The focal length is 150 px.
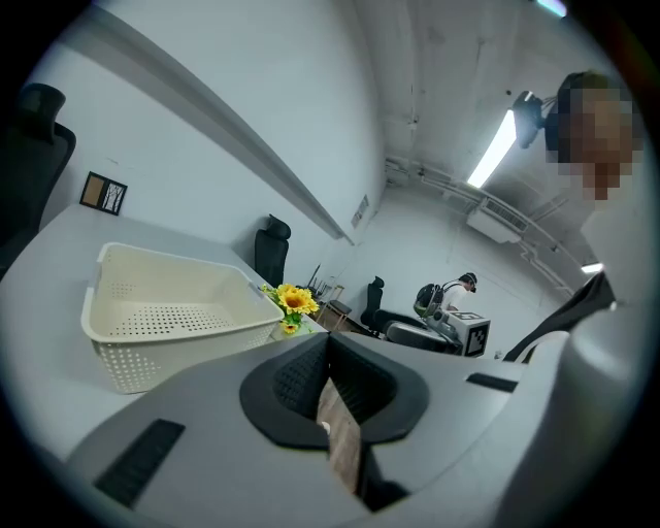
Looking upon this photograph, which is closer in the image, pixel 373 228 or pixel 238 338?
pixel 238 338

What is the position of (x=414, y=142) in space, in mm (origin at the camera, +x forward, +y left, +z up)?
(1654, -1138, 1597)

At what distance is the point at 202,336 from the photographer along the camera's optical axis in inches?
6.41

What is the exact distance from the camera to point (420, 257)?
256.7 centimetres

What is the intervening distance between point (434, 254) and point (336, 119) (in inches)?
100.73

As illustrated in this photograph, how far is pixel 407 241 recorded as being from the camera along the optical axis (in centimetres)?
268.1

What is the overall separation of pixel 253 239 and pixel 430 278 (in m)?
2.756

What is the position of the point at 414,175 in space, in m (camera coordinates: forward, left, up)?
(2.263, -1.428, 1.444)

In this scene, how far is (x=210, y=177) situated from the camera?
27.76 inches

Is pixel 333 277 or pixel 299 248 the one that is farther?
pixel 333 277

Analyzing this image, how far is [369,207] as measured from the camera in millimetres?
2690

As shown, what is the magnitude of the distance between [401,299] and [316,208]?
82.95 inches

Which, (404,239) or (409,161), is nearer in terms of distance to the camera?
(409,161)

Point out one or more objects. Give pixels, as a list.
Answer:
- basket [155,258]

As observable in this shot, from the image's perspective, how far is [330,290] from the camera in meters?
2.784

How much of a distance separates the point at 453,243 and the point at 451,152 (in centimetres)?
155.4

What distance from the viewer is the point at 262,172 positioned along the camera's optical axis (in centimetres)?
96.5

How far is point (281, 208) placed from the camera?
1.291 meters
